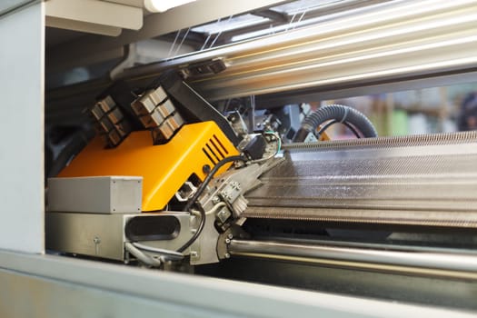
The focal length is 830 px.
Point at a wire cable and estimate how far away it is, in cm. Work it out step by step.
Position in the image: (199, 194)
Edges: (179, 252), (224, 158)
Span in the image = sqrt((224 - 179)^2 + (252 - 158)^2) = 104 px
Physical span: about 21.8 cm
Depth = focal length * physical span / span in the image = 830 * 21.8 / 104 = 174.0 cm
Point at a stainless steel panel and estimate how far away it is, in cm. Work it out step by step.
Position in the image: (102, 233)
Edges: (47, 233), (191, 233)
Span in the image = 191 - 47 = 144 px
Physical span: about 29.0 cm
Depth = focal length * physical span / span in the image = 830 * 29.0 / 144 = 167.2 cm
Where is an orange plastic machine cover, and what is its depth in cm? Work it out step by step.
Position in the image: (155, 160)
Edges: (59, 174), (235, 149)
Span in the image = sqrt((235 - 59)^2 + (174 - 149)^2) = 178 px
Physical span: about 39.1 cm
Depth = focal length * physical span / span in the image = 830 * 39.1 / 178 = 182.3 cm
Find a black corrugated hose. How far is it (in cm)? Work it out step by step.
Position in the image: (338, 117)
Edges: (302, 123), (369, 120)
Span in the image = sqrt((369 - 302)^2 + (123 - 120)^2) = 67 px
Physical span: about 16.9 cm
Depth = focal length * physical span / span in the image = 830 * 16.9 / 67 = 209.4 cm
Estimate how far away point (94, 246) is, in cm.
165.6
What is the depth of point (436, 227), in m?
1.480
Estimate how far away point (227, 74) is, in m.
1.897
